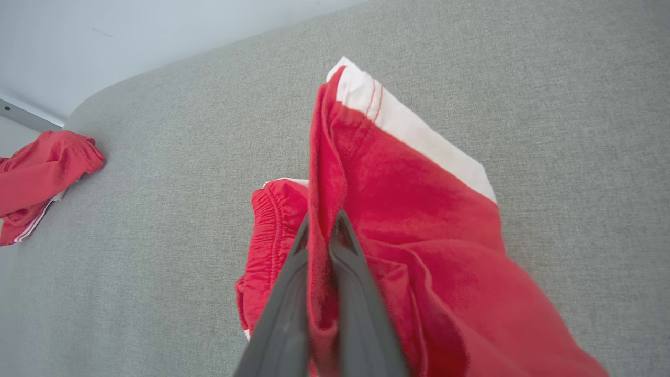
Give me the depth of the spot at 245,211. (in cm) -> 22.5 cm
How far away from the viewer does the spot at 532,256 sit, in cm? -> 15.4 cm
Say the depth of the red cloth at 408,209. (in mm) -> 128 mm
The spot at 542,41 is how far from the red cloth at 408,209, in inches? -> 7.7 in
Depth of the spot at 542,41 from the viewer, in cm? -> 19.8 cm
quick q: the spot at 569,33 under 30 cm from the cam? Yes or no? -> yes
